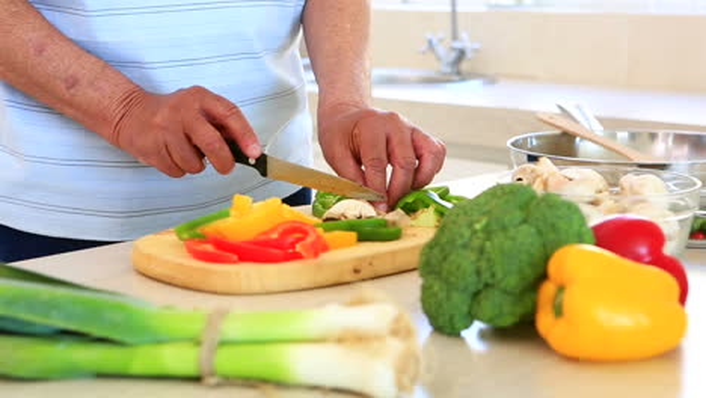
Question: What's the camera's distance to the kitchen knife (m)?
Answer: about 1.68 m

Question: Find which of the whole red bell pepper at x=640, y=246 and the wooden spoon lies farther from the camera.
Answer: the wooden spoon

Question: How far apart are the whole red bell pepper at x=640, y=246 and the kitchen knife at x=303, y=175 in real space, point to point (m)?
Answer: about 0.45 m

